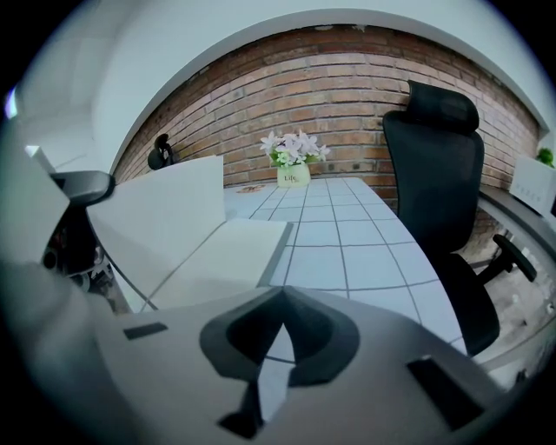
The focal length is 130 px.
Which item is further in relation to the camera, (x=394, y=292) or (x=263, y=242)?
(x=263, y=242)

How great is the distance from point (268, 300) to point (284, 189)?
404 mm

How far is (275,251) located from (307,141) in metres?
0.358

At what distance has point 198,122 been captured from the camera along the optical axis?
562 millimetres

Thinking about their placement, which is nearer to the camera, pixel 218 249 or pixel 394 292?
pixel 394 292

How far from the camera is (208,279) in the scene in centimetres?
15.0

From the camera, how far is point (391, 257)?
0.434ft

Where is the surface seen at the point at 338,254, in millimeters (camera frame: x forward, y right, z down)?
(159, 73, 44)

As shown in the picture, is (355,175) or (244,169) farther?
(244,169)

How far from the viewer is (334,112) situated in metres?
0.414

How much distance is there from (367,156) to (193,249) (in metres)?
0.660

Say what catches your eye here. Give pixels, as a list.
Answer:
- raised cover (160, 217)

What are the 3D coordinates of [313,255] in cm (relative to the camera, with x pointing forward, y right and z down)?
(16.6, 4.1, 4.6)

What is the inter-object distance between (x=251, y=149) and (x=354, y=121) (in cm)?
47.6

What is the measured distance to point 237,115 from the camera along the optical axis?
507mm

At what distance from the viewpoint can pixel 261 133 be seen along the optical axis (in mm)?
532

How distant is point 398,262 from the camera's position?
12.4 centimetres

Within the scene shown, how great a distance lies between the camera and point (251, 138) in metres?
0.555
